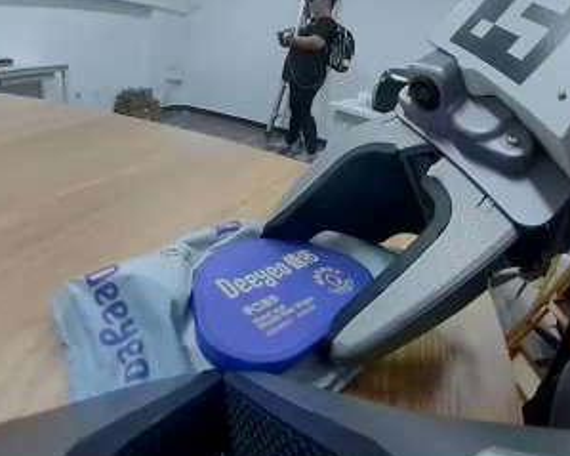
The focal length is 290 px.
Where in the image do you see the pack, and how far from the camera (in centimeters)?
(121,321), 10.0 centimeters

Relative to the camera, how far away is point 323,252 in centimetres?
16.9

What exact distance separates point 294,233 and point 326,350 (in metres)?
0.078

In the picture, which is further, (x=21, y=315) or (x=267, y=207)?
(x=267, y=207)

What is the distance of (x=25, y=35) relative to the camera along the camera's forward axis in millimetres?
1646

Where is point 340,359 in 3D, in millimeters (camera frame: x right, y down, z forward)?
(24, 53, 112)

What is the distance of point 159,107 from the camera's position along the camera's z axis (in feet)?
11.155

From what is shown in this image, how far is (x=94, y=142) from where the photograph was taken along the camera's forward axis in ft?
1.070

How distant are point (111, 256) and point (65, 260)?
30mm

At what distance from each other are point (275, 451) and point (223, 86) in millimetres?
4304

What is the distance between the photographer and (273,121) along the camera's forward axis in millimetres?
3579

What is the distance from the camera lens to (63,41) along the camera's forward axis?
2042 millimetres

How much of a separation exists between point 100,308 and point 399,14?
12.926ft

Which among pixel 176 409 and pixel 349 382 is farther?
pixel 349 382

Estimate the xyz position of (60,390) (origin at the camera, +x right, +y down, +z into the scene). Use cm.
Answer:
(-8.8, 6.8, 8.4)

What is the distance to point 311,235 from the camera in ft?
0.598

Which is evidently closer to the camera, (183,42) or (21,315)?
(21,315)

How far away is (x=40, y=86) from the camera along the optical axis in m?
1.976
